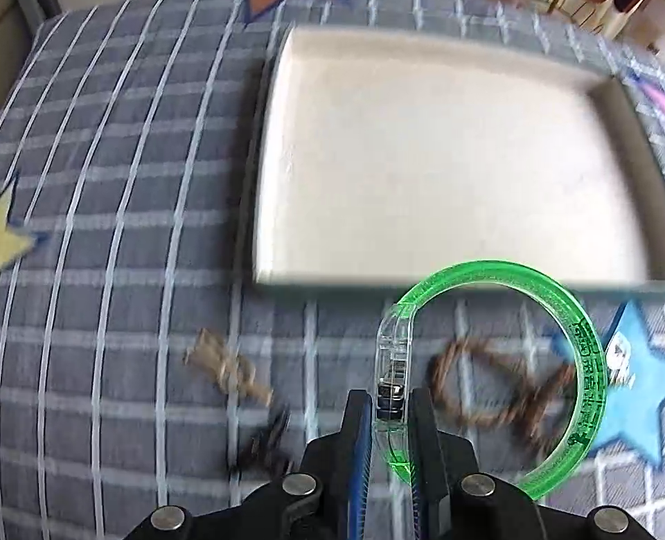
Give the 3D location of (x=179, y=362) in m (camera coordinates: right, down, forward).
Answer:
(-0.089, 0.051, 0.230)

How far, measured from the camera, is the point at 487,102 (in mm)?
310

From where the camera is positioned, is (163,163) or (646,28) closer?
(163,163)

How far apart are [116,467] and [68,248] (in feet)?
0.48

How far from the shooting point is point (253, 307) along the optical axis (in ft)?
0.80

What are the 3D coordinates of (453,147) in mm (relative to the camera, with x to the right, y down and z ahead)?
(84, -89, 288)

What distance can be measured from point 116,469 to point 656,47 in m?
1.08

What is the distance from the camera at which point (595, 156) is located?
29.6 centimetres

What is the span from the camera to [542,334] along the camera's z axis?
0.791 feet

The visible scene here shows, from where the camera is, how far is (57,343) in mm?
230

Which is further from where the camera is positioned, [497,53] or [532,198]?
[497,53]

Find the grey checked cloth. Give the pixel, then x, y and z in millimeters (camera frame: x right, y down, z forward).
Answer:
(109, 235), at (-150, -25, 259)

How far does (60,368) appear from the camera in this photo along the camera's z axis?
0.22 metres

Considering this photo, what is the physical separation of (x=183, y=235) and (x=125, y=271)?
4.4 cm

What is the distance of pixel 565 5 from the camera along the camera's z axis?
0.99m

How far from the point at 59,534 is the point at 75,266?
0.17 meters

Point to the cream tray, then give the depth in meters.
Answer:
[455,152], 0.286 meters

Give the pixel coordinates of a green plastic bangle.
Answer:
(582, 365)

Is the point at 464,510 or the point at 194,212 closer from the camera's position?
the point at 464,510

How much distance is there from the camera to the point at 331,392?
226 mm
